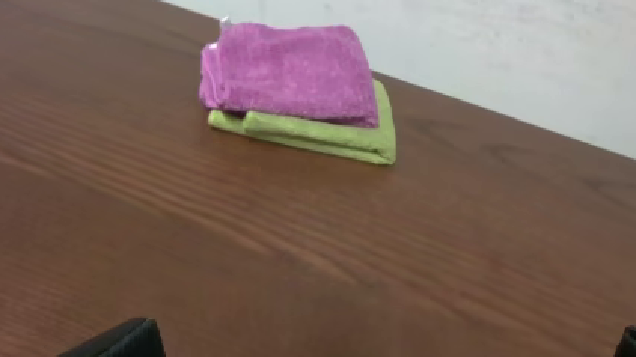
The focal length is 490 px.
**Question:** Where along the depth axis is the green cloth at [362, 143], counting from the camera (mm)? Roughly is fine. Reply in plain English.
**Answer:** 438mm or so.

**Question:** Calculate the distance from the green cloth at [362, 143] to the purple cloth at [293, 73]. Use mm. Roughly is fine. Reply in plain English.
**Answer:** Close to 93mm.

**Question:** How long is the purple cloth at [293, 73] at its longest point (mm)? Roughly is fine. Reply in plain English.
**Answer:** That's around 155mm.

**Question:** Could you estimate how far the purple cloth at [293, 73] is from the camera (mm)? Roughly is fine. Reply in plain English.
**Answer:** Close to 450mm.

